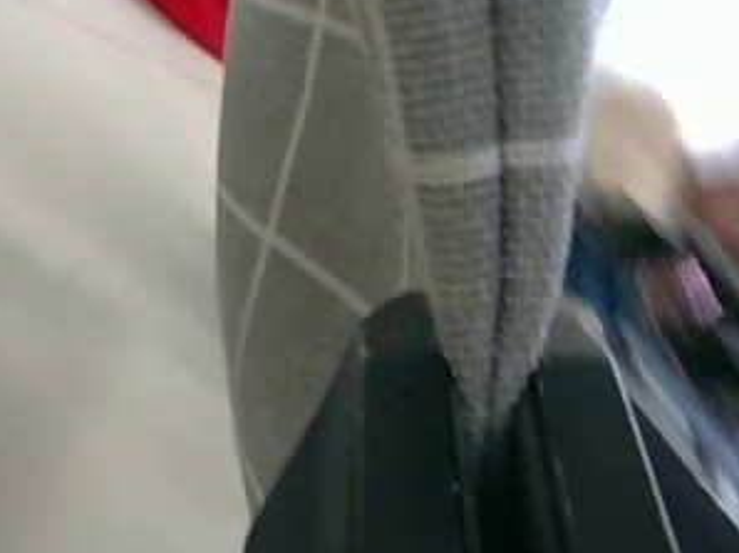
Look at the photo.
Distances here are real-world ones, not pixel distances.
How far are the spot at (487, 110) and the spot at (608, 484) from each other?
26 mm

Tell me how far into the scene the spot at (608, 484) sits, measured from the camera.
63 mm

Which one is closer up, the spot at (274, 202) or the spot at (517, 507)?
the spot at (517, 507)

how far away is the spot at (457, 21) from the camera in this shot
66 mm

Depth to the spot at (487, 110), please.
66 mm

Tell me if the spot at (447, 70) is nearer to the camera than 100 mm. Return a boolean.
true

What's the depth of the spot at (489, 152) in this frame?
67 mm

